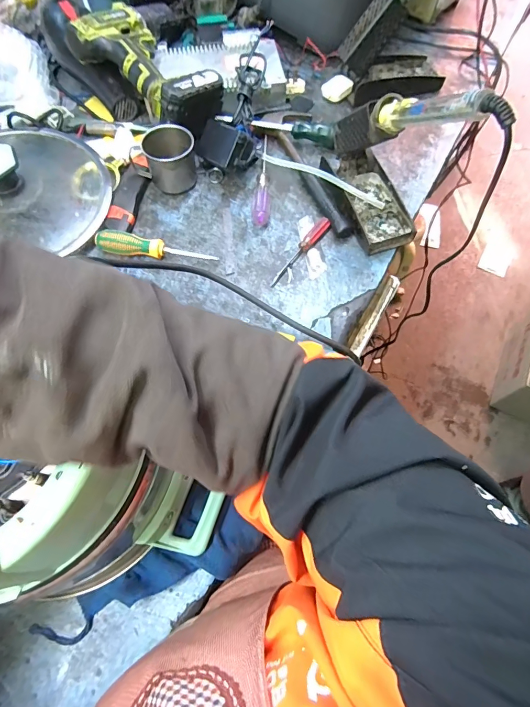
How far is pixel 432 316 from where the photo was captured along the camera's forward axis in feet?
4.64

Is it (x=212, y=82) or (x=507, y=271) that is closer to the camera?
(x=212, y=82)

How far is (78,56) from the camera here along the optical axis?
542 millimetres

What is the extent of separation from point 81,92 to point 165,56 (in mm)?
160

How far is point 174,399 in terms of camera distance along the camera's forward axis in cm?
18.1

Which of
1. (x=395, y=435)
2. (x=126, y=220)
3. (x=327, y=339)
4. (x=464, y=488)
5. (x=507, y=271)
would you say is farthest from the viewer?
(x=507, y=271)

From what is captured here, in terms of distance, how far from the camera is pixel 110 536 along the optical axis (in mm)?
273

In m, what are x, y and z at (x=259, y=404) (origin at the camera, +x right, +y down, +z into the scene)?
(-0.003, 0.028, 0.204)

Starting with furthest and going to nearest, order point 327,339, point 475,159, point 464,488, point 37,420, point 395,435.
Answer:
1. point 475,159
2. point 327,339
3. point 395,435
4. point 464,488
5. point 37,420

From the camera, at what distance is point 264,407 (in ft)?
0.67

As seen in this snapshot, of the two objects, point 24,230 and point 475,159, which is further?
point 475,159

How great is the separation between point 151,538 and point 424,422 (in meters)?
1.10

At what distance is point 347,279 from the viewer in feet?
1.56

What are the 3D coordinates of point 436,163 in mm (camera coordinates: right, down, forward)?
(257, -285, 560)

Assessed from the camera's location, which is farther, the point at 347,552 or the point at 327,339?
the point at 327,339

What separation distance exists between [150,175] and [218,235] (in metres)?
0.14

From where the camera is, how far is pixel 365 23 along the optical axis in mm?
541

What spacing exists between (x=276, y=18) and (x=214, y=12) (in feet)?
0.36

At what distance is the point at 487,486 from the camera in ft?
0.63

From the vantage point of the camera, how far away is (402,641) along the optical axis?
136 millimetres

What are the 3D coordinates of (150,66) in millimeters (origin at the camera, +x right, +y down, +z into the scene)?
(-163, -408, 531)

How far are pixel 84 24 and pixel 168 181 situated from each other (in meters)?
0.24

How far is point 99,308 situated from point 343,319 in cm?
32.6
